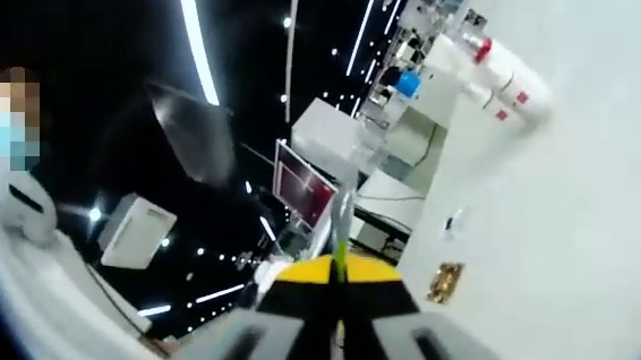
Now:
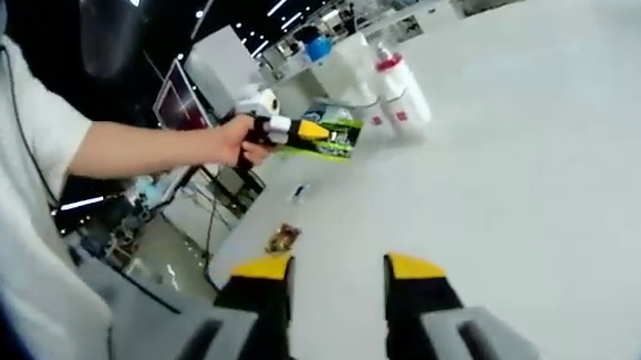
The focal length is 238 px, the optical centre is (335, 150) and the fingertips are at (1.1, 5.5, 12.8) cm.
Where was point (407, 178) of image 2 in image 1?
[552, 160]
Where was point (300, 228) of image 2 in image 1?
[463, 261]
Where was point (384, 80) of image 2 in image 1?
[489, 69]
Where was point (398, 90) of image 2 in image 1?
[506, 72]
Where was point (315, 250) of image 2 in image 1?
[481, 282]
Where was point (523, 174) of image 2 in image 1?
out of view
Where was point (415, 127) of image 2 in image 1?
[538, 104]
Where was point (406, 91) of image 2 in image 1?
[513, 70]
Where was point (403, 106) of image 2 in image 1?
[519, 87]
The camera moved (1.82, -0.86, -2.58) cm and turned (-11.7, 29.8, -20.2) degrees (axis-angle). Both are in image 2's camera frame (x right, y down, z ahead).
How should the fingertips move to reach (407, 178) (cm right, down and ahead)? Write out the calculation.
Same point in image 1: (552, 160)
Lens distortion: too large to triangulate
Depth by eye: about 30.7 cm
Right of the camera: about 9.6 cm
Down from the camera: about 3.7 cm
From the fingertips = (right, down, depth) - fingertips = (9.6, 3.7, 30.7) - (1.1, 5.5, 12.8) = (8.5, -1.8, 17.9) cm
Would closing now pinch that exact spot? no
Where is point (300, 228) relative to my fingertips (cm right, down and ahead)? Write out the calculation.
Same point in image 1: (463, 261)
Lens distortion: too large to triangulate
Depth by eye: about 35.6 cm
Right of the camera: about -5.5 cm
Down from the camera: about 12.2 cm
From the fingertips = (right, down, depth) - fingertips = (-5.5, 12.2, 35.6) - (1.1, 5.5, 12.8) = (-6.6, 6.7, 22.8) cm
Would closing now pinch that exact spot? no
